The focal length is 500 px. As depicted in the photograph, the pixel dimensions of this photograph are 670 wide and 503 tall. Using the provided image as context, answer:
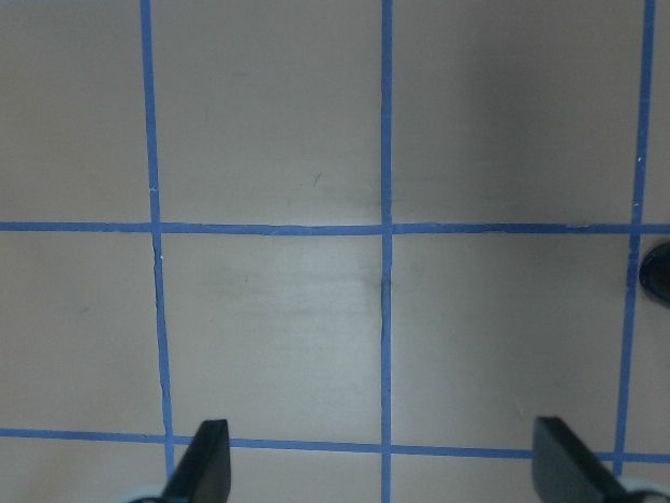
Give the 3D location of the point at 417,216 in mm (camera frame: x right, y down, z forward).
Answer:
(82, -35, 494)

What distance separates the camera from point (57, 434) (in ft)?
1.882

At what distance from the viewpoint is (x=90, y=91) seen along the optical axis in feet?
1.671

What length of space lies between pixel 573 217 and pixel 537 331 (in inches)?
4.67

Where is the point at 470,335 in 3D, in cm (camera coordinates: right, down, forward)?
(13.9, 8.6, 50.7)

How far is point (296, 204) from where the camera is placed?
505 millimetres

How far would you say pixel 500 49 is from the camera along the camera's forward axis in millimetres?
463

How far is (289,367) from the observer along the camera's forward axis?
1.746 ft

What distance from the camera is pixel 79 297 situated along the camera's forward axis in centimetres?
54.5

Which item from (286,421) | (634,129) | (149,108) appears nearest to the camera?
(634,129)

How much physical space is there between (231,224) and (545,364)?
35.3 centimetres

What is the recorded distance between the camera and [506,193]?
48.2cm

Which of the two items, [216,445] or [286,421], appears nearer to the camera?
[216,445]

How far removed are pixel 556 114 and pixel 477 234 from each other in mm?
135

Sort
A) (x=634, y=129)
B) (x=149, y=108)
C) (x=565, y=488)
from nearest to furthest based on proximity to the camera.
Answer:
(x=565, y=488), (x=634, y=129), (x=149, y=108)

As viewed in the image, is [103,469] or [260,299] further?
[103,469]

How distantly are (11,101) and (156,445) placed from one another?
402 mm

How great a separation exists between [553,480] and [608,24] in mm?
461

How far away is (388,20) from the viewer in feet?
1.541

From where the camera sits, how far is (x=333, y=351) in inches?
20.65

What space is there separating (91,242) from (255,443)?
0.921 ft

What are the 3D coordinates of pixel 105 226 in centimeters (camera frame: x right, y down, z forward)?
(-24.3, -2.7, 53.0)
